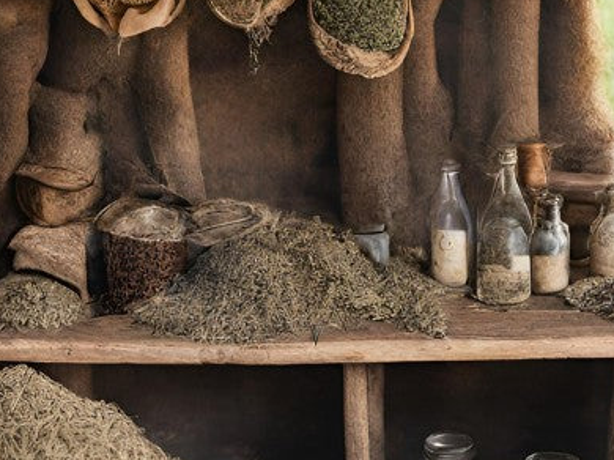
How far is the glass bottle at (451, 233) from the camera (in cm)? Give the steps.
Opposite edges: (451, 160), (451, 289)
Physical size ~ 39.7 cm
Size in the image = 289 - 160 = 129 px
Focal length ~ 1320 px
Depth = focal length * physical size / size in the image = 1320 * 39.7 / 129 = 406.2 cm
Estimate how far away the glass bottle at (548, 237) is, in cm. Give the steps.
Opposite edges: (550, 191), (549, 295)
Physical size ~ 31.4 cm
Size in the image = sqrt((550 - 549)**2 + (295 - 191)**2) = 104 px
Depth = focal length * physical size / size in the image = 1320 * 31.4 / 104 = 398.5 cm
